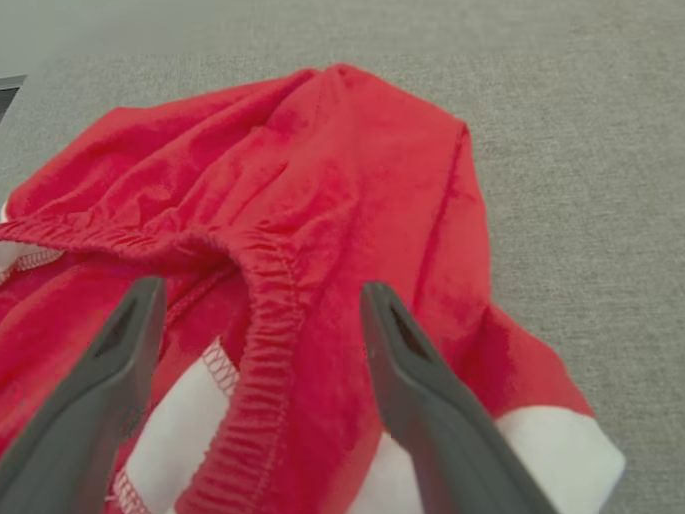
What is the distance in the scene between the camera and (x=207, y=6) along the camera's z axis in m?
0.30

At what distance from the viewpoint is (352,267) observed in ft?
0.48

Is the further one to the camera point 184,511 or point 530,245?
point 530,245

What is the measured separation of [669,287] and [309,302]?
12.5 centimetres

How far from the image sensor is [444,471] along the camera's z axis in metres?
0.07

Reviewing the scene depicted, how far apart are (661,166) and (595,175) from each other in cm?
2.4

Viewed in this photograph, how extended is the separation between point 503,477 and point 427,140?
14.1 cm

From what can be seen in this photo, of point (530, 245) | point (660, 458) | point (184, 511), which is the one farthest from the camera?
point (530, 245)

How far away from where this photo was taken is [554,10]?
26.3cm

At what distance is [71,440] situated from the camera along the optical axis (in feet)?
0.21

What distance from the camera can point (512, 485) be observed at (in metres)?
0.07

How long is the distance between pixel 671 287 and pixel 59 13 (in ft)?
2.40

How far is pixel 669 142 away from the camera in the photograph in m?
0.21

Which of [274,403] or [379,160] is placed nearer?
[274,403]

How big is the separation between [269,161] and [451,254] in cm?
6.8

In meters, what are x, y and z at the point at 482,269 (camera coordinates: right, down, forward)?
(0.040, 0.004, 0.155)

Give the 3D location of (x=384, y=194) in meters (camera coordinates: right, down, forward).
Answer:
(0.013, -0.021, 0.168)

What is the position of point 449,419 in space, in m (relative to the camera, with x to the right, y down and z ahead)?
(0.016, 0.024, 0.076)

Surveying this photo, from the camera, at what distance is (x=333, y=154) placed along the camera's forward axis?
0.17 meters

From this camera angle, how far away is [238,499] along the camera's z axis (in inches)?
4.07

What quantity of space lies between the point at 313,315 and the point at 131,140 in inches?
4.77

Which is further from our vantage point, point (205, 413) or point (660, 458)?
point (660, 458)

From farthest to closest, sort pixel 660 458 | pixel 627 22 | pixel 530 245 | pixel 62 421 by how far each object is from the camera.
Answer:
1. pixel 627 22
2. pixel 530 245
3. pixel 660 458
4. pixel 62 421
